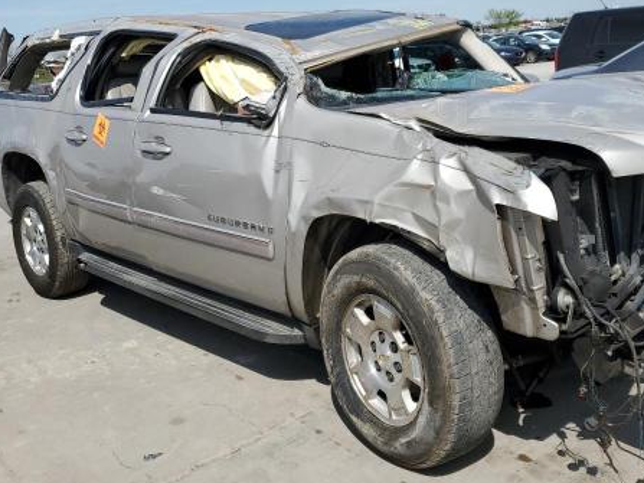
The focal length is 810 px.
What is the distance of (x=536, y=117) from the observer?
119 inches

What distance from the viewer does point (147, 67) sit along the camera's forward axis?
4.42 meters

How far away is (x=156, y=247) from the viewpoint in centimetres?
438

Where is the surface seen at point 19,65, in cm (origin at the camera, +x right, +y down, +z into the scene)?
(-230, -134, 630)

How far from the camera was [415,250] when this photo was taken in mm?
3138

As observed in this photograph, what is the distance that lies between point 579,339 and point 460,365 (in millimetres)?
463

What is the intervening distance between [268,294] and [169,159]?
91 cm

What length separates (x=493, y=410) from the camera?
9.93ft

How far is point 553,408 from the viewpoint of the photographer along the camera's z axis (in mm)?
3645

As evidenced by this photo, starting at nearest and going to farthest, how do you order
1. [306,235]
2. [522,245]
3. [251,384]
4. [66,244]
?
[522,245] → [306,235] → [251,384] → [66,244]

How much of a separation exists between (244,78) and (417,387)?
1813mm

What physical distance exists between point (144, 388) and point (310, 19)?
7.09 ft

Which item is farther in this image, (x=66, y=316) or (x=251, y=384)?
(x=66, y=316)

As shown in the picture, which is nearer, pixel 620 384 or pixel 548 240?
pixel 548 240

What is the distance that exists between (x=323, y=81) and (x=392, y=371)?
1574 mm

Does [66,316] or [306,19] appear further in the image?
[66,316]

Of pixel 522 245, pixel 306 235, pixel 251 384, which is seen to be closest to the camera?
pixel 522 245

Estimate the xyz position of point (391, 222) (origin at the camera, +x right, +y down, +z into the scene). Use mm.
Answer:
(259, -70, 3024)

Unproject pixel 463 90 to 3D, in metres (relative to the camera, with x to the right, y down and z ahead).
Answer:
(0.78, -0.83, 4.40)

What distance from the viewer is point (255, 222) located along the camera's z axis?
3664 mm

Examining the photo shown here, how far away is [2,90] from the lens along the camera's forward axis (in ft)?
20.6

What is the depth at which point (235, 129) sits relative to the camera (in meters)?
3.76

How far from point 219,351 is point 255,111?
1620 millimetres
